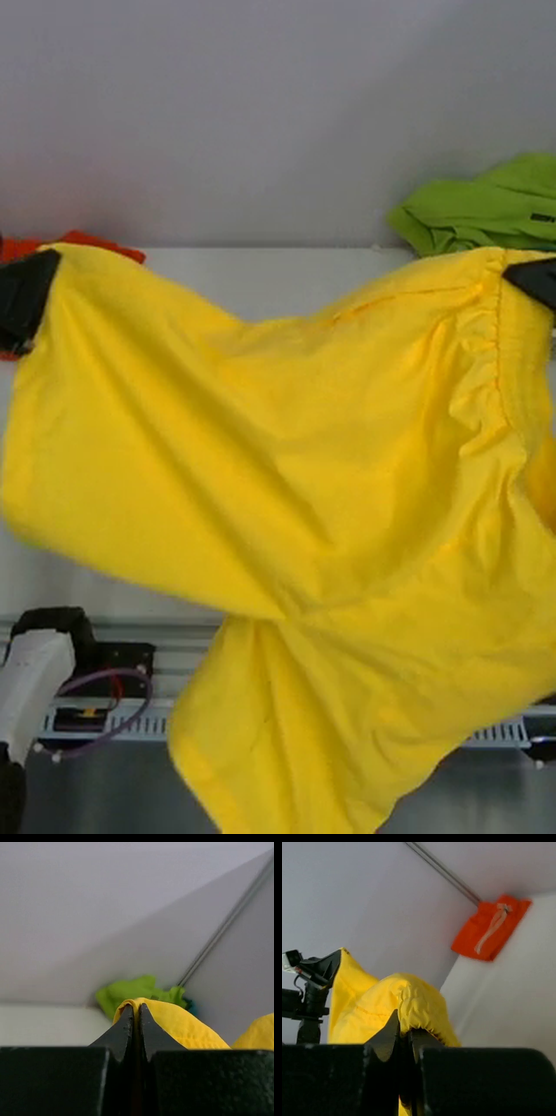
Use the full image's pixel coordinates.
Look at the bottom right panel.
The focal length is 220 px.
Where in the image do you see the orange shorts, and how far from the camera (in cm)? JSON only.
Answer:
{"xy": [491, 928], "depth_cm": 88.1}

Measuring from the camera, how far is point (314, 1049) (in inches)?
1.53

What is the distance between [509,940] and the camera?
32.49 inches

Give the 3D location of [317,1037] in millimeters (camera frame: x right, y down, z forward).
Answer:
(-275, 158, 584)

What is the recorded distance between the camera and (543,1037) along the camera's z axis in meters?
0.56

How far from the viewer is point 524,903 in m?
0.82

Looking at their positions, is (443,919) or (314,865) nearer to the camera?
(314,865)

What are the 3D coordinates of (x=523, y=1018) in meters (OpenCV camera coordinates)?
(0.283, 0.108, 0.621)

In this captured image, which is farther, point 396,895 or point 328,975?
point 396,895

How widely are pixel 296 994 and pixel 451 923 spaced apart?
730 millimetres

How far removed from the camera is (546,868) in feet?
2.28

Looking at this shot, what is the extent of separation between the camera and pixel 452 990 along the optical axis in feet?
3.10

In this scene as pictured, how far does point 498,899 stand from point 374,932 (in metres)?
0.56

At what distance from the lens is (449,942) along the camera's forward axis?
3.453 ft

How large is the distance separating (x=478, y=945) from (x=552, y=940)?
0.27m

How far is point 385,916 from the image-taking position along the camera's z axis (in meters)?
0.91

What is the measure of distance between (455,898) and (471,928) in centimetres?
16.2
